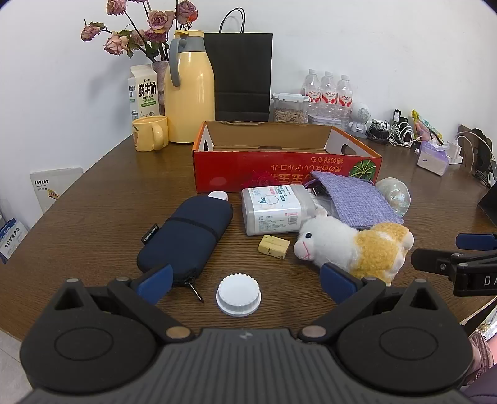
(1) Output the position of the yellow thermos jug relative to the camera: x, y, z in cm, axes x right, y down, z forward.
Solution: -14.3, -31.3, 49.8
